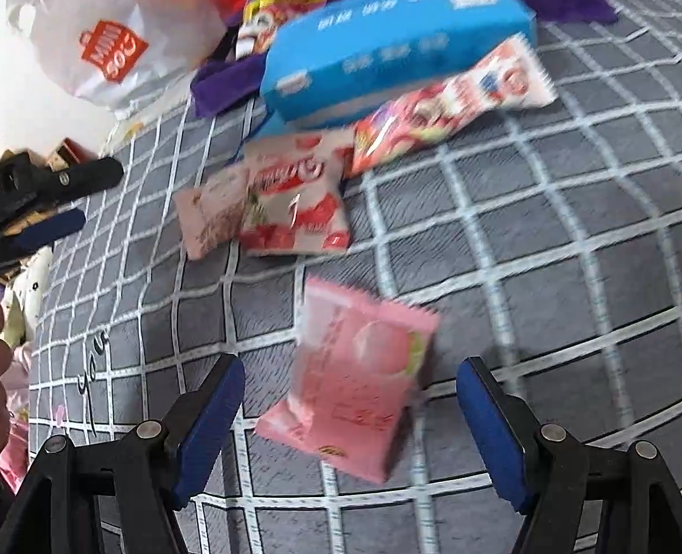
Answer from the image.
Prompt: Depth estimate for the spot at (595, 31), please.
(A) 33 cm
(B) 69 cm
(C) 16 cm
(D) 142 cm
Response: C

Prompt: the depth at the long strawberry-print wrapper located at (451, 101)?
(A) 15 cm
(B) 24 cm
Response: A

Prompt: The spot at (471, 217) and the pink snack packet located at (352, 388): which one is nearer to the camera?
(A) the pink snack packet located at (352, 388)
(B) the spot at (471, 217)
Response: A

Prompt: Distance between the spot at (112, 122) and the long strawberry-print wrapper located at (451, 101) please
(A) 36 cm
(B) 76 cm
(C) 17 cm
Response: B

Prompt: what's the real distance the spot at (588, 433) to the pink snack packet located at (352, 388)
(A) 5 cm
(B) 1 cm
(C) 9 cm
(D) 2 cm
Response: C

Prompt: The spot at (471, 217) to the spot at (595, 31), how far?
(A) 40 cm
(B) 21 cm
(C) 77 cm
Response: B

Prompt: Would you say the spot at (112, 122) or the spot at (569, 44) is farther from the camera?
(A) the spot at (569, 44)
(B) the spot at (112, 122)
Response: B

